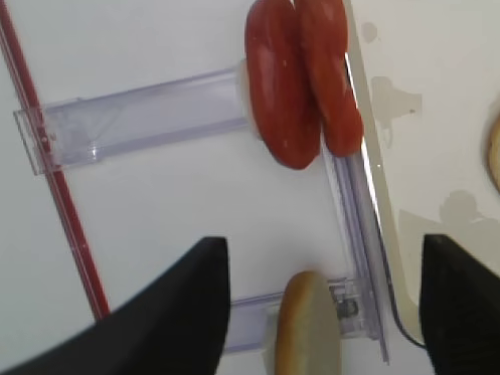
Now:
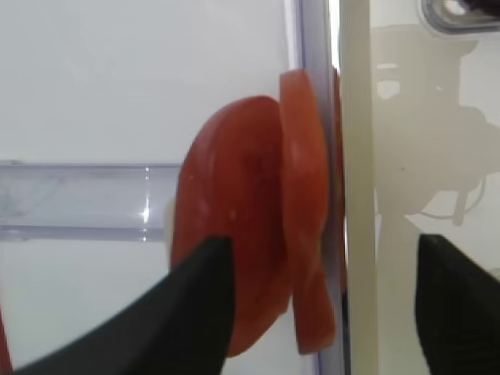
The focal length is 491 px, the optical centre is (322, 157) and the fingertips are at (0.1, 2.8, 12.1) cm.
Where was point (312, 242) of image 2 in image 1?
[341, 66]
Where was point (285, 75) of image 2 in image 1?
out of view
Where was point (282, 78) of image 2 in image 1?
out of view
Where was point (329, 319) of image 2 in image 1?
[359, 123]
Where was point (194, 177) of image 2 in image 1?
[256, 37]
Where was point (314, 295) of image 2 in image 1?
[347, 104]
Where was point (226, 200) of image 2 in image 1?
[281, 50]
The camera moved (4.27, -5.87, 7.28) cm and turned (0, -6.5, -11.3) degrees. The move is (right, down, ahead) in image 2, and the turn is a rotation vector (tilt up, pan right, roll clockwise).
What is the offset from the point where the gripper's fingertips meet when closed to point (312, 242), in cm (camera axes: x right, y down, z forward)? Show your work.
Match in image 1: (341, 66)
Lens distortion: small
Without the rotation = (341, 66) rotated by (0, 6.5, 11.3) degrees = (415, 76)
Parallax in y = 76 - 242 = -166 px
Pixels from centre = 76 - 157 = -81 px
Depth = (focal length × move down - pixels from centre × move ahead) / parallax = (491 × (-5.87) - (-81) × 7.28) / (-166) = (-2882.17 - (-589.68)) / (-166) = -2292.49 / (-166) = 13.8 cm
Right of the camera = (x - centre x) × depth / focal length = (312 - 322) × 13.8 / 491 = -0.3 cm
Down from the camera = (y - centre y) × depth / focal length = (242 - 157) × 13.8 / 491 = 2.4 cm
From the fingertips = (right, down, depth) - fingertips = (-0.3, 2.4, 13.8) - (0.1, 2.8, 12.1) = (-0.4, -0.4, 1.7) cm
Between the fingers? no
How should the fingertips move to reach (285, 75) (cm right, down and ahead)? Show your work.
Match in image 1: out of view, so can't triangulate
Depth ≈ 14.8 cm
Right of the camera = (x - centre x) × depth / focal length = (285 - 322) × 14.8 / 491 = -1.1 cm
Down from the camera = (y - centre y) × depth / focal length = (75 - 157) × 14.8 / 491 = -2.5 cm
From the fingertips = (right, down, depth) - fingertips = (-1.1, -2.5, 14.8) - (0.1, 2.8, 12.1) = (-1.2, -5.3, 2.7) cm
Between the fingers? no
